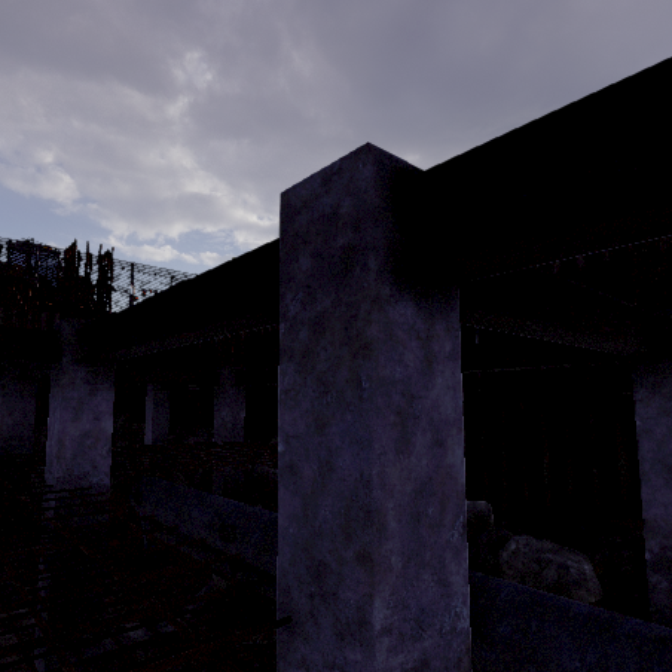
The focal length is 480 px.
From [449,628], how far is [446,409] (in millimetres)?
906

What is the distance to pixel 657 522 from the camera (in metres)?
5.31

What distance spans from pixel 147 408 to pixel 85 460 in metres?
11.4

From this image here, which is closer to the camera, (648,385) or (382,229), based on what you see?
(382,229)

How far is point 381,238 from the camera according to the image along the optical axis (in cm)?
194

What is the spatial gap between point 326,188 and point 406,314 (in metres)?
0.67

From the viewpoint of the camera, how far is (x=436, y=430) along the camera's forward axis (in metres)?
2.05

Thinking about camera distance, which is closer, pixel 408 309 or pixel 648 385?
pixel 408 309

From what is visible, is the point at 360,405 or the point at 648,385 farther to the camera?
the point at 648,385

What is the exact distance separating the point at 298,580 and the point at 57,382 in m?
4.89

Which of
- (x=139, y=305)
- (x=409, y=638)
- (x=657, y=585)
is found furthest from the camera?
(x=657, y=585)

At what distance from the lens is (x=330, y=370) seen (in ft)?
6.53

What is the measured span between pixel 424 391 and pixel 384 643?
959 millimetres

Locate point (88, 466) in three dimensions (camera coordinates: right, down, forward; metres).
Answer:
(-3.00, 1.57, 5.56)

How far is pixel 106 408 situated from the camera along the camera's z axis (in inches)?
228

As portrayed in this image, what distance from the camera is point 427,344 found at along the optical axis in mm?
2075

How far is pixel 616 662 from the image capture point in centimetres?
289

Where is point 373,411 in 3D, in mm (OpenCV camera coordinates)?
(140, 285, 1805)

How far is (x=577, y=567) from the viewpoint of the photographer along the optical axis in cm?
675

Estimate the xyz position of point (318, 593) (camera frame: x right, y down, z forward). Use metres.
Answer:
(-0.07, 1.06, 1.92)

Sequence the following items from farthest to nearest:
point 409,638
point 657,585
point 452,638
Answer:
point 657,585, point 452,638, point 409,638

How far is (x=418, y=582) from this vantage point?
6.14 ft

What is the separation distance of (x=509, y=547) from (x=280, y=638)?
6.25m
